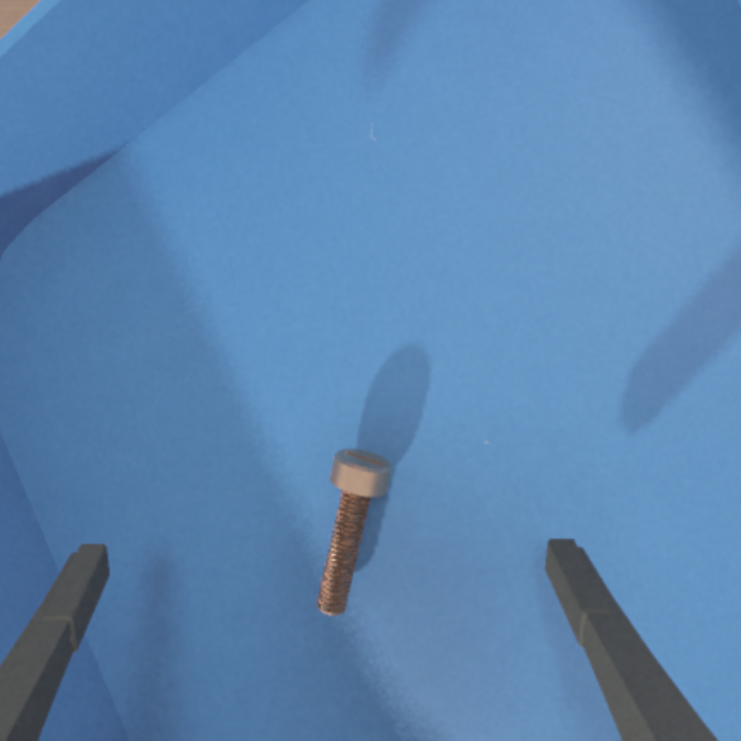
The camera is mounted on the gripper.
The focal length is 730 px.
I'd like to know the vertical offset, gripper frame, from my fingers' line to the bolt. 0.4 centimeters up relative to the gripper axis.
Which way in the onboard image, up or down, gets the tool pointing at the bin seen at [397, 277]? Up, in the image.
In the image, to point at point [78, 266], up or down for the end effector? It's up.
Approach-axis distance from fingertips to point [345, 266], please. 5.4 centimeters forward.
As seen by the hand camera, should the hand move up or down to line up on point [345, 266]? Up in the wrist-cam view.
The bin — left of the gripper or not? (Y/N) N.
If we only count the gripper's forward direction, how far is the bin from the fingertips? Approximately 4.7 centimeters.
